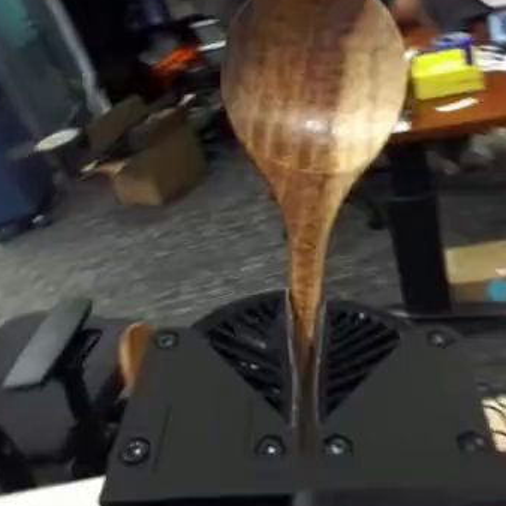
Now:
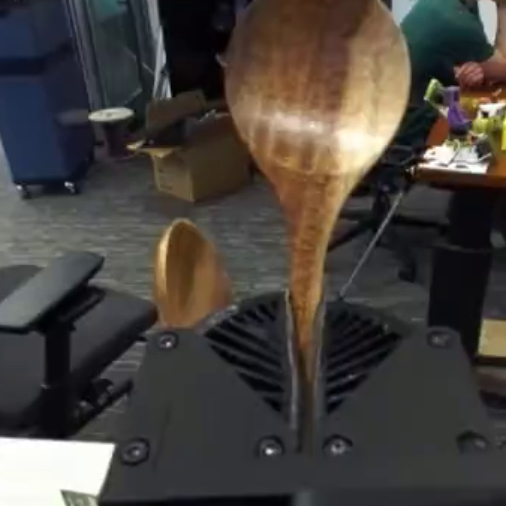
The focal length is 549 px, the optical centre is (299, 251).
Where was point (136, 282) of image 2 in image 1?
[130, 295]
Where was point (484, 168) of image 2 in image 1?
[409, 124]
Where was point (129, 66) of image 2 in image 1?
[58, 85]
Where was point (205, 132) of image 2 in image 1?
[154, 135]
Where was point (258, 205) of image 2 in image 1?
[223, 192]
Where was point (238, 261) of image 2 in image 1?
[218, 251]
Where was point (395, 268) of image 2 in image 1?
[362, 220]
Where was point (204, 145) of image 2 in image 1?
[156, 148]
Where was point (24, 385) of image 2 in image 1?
[56, 426]
